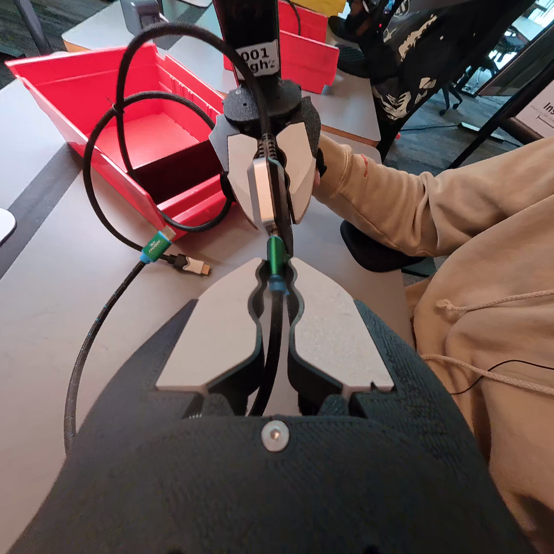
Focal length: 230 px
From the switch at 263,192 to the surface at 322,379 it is 10.6 centimeters.
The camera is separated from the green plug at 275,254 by 13.0 centimeters.
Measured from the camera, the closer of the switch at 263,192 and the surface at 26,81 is the switch at 263,192.
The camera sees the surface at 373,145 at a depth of 61.1 centimeters.
